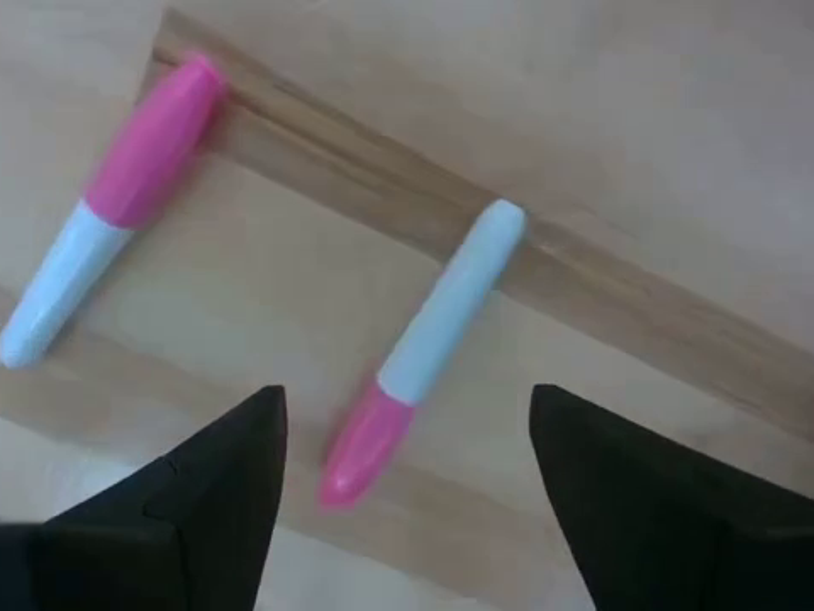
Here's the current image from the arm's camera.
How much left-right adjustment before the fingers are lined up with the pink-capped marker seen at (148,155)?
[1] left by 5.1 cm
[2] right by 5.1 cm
[1]
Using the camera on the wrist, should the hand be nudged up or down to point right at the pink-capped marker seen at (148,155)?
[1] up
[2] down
[1]
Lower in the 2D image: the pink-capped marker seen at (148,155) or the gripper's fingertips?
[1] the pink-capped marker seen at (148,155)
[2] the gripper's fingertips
[2]
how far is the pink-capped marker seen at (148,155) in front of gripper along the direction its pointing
1.4 cm
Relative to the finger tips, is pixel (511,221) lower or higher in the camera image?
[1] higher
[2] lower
[1]
